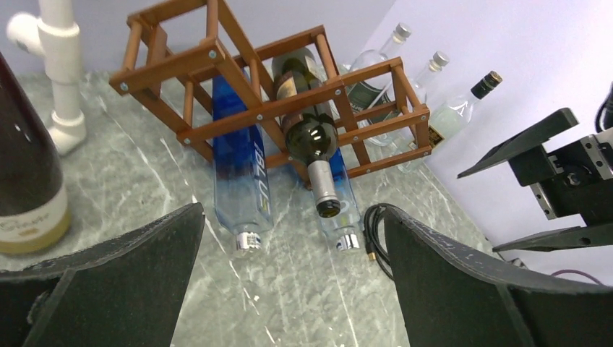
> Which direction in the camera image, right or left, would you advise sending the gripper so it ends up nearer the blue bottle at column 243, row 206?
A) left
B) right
A
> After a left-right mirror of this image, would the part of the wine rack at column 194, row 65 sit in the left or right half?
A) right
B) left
A
